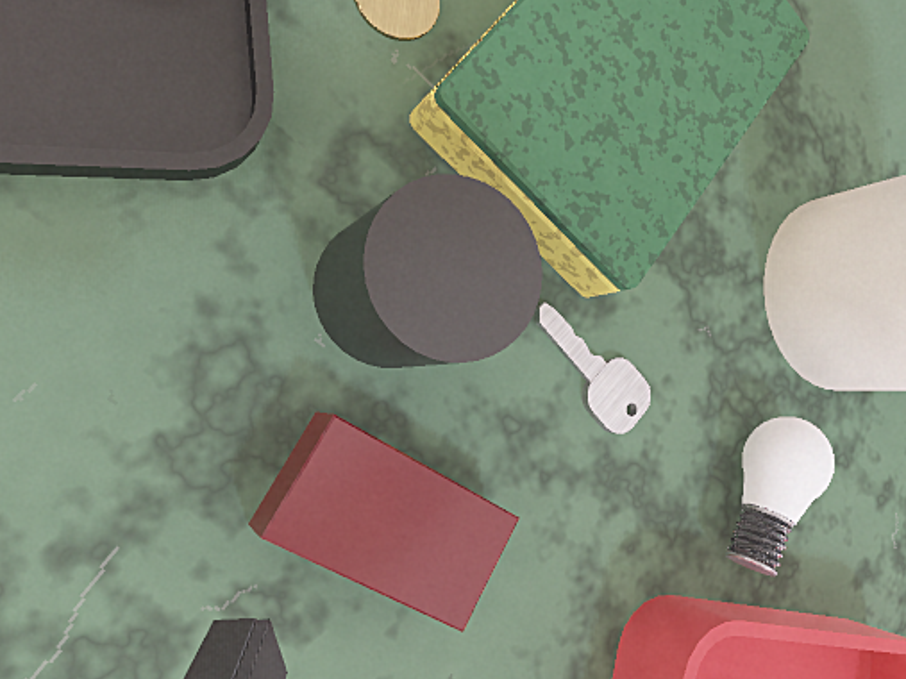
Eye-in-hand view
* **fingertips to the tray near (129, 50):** 0.165 metres
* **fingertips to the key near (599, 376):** 0.130 metres
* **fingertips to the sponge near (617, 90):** 0.151 metres
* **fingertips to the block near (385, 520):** 0.093 metres
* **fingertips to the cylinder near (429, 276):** 0.086 metres
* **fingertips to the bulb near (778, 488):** 0.145 metres
